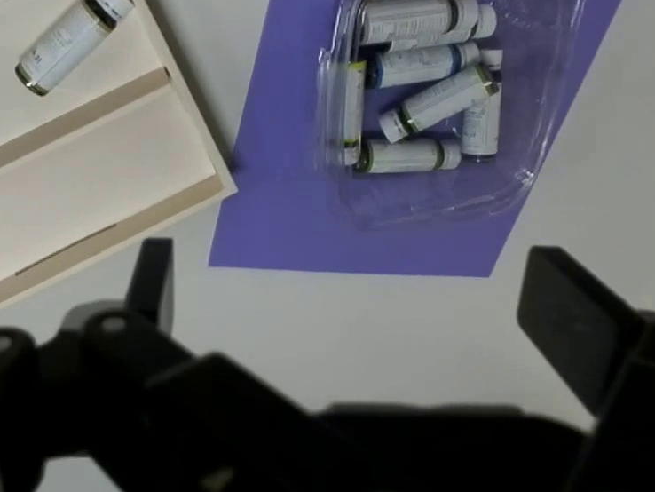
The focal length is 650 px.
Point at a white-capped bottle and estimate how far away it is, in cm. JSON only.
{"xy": [62, 47], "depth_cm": 37.3}
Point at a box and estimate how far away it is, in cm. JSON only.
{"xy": [70, 169], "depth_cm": 43.0}
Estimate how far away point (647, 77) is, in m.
0.514
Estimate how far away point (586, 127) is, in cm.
52.4
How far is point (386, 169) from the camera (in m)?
0.466
